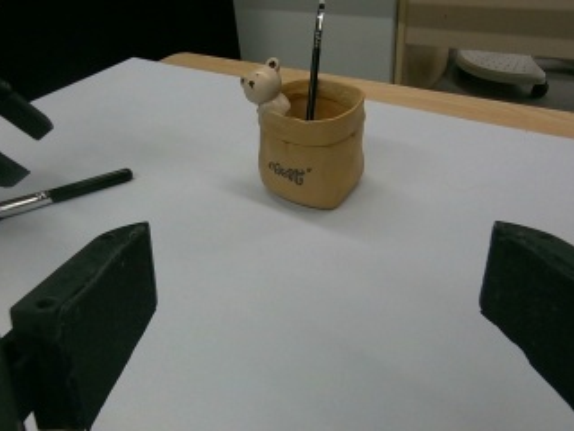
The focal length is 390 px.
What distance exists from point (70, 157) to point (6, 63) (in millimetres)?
798

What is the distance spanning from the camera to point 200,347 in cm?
22.2

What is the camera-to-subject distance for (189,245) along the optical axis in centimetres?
29.0

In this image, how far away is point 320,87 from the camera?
30.5cm

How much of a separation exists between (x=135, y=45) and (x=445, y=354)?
1.332 metres

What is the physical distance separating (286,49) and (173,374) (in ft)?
5.349

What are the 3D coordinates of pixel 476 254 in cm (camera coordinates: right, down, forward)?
(12.3, 2.5, 25.4)

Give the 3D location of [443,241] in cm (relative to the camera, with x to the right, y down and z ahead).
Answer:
(10.6, 1.8, 26.5)

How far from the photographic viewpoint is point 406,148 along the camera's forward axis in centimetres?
35.9

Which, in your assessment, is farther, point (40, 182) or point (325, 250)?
point (40, 182)

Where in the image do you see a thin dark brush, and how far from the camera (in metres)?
[316,54], 0.300 metres

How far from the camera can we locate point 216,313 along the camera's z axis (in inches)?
9.44

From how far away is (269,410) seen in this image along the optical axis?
19.1cm

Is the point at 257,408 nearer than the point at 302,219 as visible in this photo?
Yes

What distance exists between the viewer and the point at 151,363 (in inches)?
8.55

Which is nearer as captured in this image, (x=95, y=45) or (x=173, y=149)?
(x=173, y=149)

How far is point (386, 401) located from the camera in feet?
0.621

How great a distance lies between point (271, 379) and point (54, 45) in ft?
3.878
